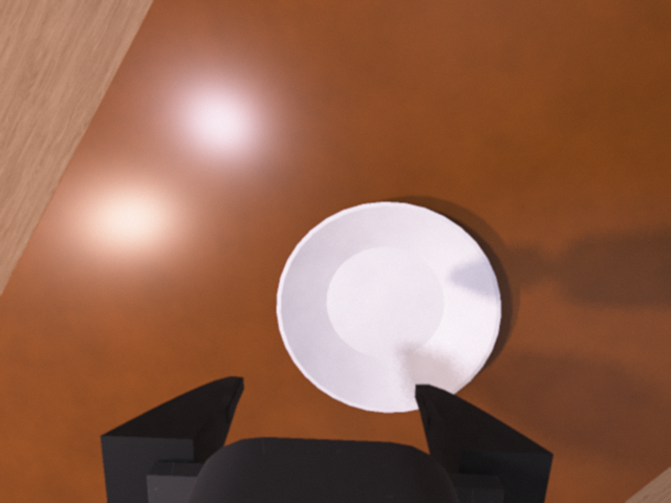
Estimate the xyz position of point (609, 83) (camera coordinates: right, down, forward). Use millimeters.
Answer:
(187, -115, 250)

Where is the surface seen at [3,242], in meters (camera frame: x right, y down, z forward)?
(-1.070, -0.029, 1.182)

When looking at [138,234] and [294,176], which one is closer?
[294,176]

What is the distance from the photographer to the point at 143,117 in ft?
0.96

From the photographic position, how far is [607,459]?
1.000 feet

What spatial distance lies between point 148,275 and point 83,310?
77 mm

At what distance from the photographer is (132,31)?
3.282 feet

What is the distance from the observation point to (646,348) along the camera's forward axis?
0.28m

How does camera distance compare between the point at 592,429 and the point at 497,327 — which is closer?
the point at 497,327

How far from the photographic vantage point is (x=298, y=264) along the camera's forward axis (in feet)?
0.92

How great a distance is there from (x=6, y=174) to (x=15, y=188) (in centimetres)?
4.6

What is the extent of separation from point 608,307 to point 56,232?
0.46 metres

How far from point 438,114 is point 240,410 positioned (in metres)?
0.30

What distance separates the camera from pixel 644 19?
24.0cm

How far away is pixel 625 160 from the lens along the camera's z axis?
0.847 feet

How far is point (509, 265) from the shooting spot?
0.926 feet

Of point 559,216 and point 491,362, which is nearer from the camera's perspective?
point 559,216
